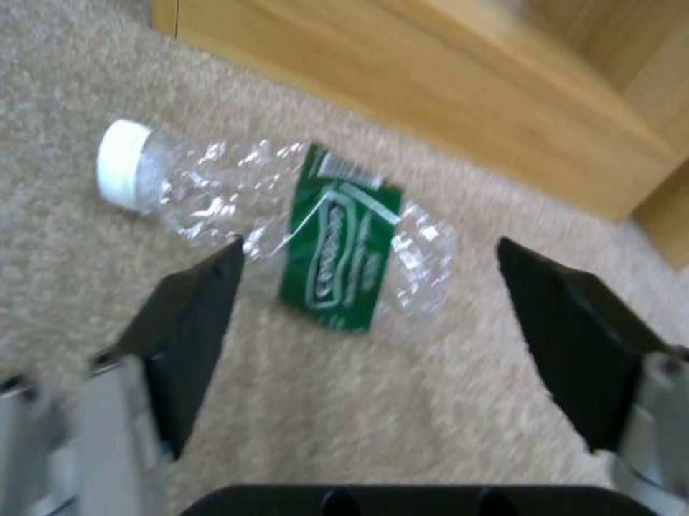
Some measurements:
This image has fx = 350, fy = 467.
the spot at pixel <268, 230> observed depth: 16 cm
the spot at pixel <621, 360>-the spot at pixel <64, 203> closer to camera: the spot at pixel <621, 360>
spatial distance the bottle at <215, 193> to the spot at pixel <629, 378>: 16 cm
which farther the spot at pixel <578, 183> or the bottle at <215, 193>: the spot at pixel <578, 183>
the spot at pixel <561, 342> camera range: 9 cm
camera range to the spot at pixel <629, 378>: 8 cm
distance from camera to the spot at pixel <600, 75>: 47 cm
